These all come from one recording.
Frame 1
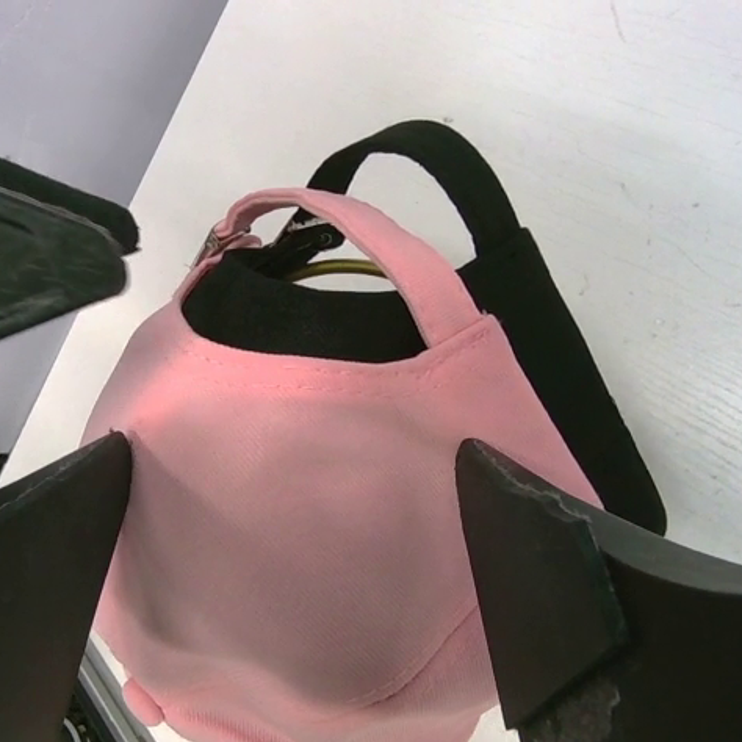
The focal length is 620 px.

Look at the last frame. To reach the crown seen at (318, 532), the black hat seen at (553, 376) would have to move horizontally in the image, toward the left.
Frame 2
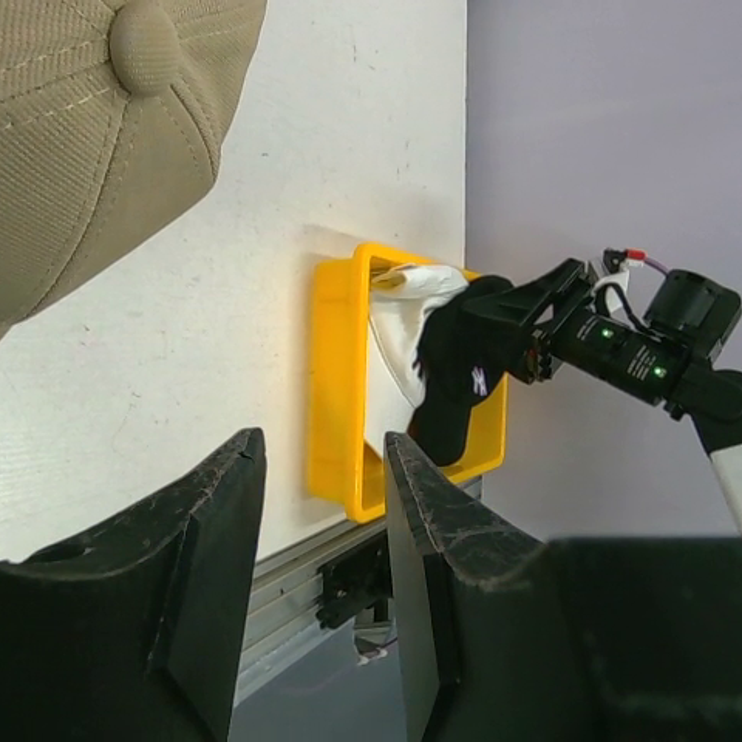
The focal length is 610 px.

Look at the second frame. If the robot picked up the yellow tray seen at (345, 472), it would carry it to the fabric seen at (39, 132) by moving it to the left in the frame.
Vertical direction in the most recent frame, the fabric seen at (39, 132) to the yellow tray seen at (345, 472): down.
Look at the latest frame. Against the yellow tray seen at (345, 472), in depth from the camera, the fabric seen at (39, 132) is closer.
